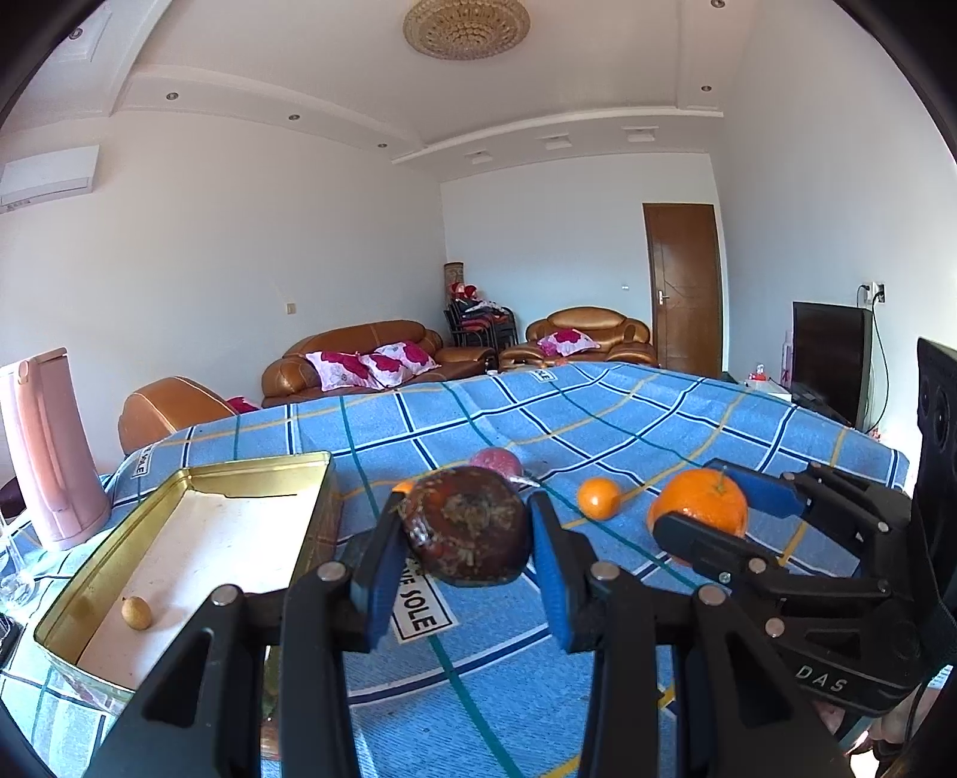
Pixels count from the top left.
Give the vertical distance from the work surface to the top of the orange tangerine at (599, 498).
It reaches 0.03 m.

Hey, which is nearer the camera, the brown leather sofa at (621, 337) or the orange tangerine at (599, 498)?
That's the orange tangerine.

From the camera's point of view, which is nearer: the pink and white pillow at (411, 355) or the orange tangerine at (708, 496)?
The closer one is the orange tangerine.

